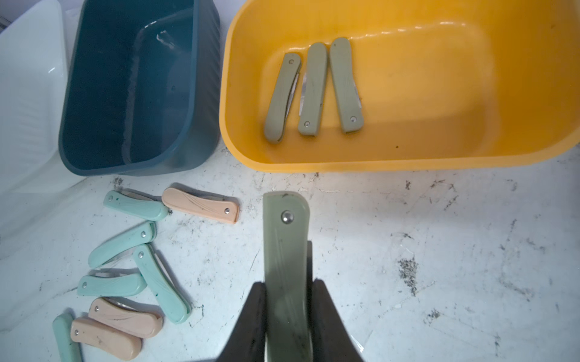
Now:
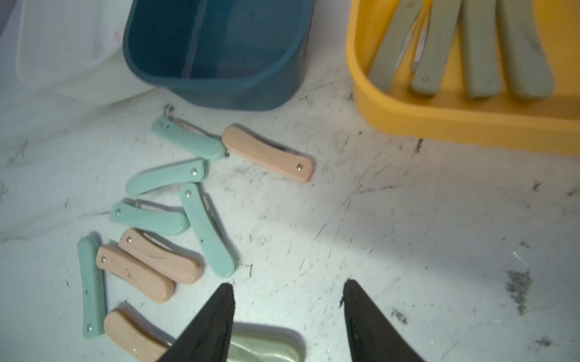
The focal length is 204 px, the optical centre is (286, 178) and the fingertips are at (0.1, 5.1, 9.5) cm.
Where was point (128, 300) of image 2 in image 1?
out of view
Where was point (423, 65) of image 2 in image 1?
[304, 112]
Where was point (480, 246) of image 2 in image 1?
[375, 244]
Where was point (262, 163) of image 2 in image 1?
[197, 214]
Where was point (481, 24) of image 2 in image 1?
[342, 71]
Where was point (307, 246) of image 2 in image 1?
[244, 277]
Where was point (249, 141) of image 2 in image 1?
[184, 197]
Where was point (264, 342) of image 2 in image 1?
out of view
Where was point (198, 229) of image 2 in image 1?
[153, 284]
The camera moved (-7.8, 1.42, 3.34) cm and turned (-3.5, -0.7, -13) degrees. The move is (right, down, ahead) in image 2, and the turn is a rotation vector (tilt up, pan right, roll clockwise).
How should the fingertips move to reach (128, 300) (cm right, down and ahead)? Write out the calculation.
In image 1: out of view, so can't triangulate
Depth by eye: about 20.9 cm
Right of the camera: about -16.2 cm
Down from the camera: about 11.8 cm
Offset = (right, down, depth) - fingertips = (-16.2, 11.8, 20.9) - (0.1, 5.1, 9.5) = (-16.3, 6.7, 11.4) cm
Is that point where the fingertips would close? no
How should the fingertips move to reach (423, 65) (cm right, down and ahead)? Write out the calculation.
In image 1: (304, 112)
Lens distortion: small
With the camera's turn undone = (304, 112) rotated by (3.5, 0.7, 13) degrees = (323, 104)
Parallax in x = 323 - 423 = -100 px
Pixels from centre = 323 - 286 = 37 px
Depth = (focal length * move right - pixels from centre * move ahead) / parallax = (204 * (-7.8) - 37 * 3.34) / (-100) = (-1591.2 - 123.58) / (-100) = -1714.78 / (-100) = 17.1 cm
Right of the camera: about 11.5 cm
Down from the camera: about -8.8 cm
Offset = (right, down, depth) - fingertips = (11.5, -8.8, 17.1) - (0.1, 5.1, 9.5) = (11.4, -13.9, 7.6) cm
Is that point where the fingertips would close? no
